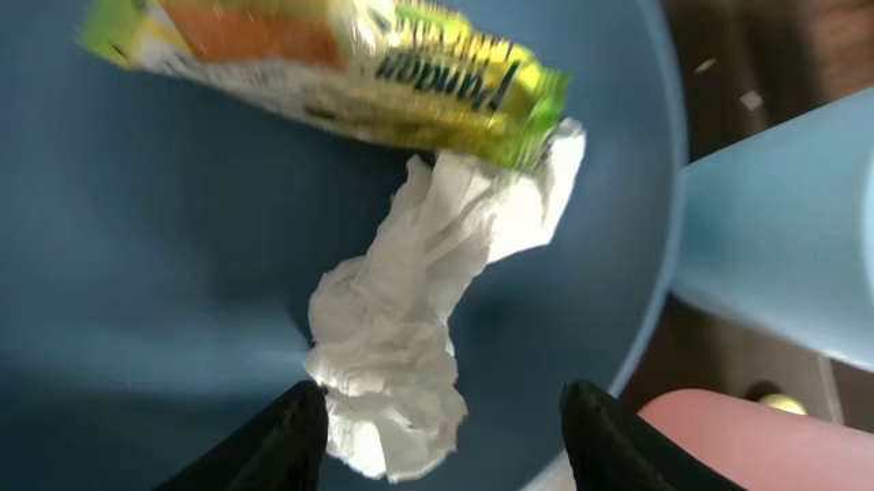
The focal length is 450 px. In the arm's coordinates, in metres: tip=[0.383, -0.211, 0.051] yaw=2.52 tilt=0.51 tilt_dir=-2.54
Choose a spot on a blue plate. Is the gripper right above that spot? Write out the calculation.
Blue plate: pixel (186, 205)
Going straight down, the gripper lands at: (421, 377)
Gap right in the picture ≈ -0.070 m
Gap up in the picture ≈ 0.046 m
Picture right, in the arm's axes = (cos(yaw), sin(yaw)) = (cos(2.52), sin(2.52)) = (-0.813, 0.582)
Picture up, in the arm's axes = (-sin(yaw), cos(yaw)) = (-0.582, -0.813)
Move = gap right × picture right + gap up × picture up = -0.070 × (-0.813, 0.582) + 0.046 × (-0.582, -0.813) = (0.030, -0.078) m
Goal = tip + move = (0.383, -0.211) + (0.030, -0.078) = (0.413, -0.289) m
Length of the move = √(0.030² + (-0.078)²) = 0.084 m
Lined up (within 0.02 m)? 0.084 ≥ 0.02, so no
